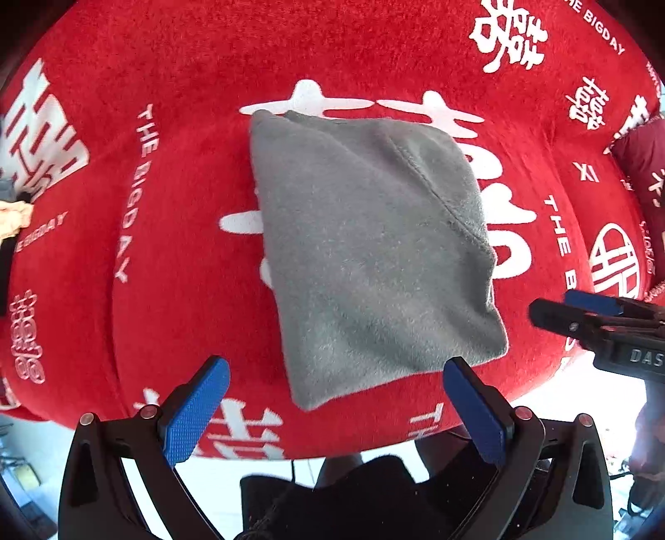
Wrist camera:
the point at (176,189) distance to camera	280 millimeters
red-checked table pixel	Not visible
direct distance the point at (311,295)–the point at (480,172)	302 millimeters
